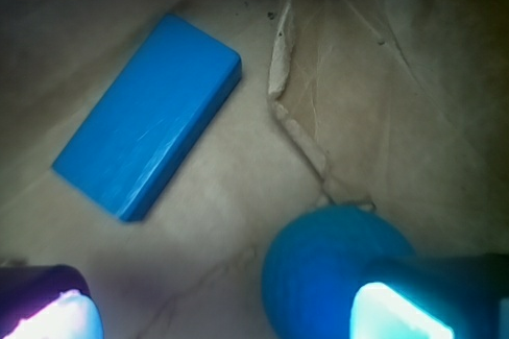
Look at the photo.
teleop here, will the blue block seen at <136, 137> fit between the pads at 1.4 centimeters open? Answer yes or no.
No

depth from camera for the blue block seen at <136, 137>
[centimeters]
Roughly 10 centimeters

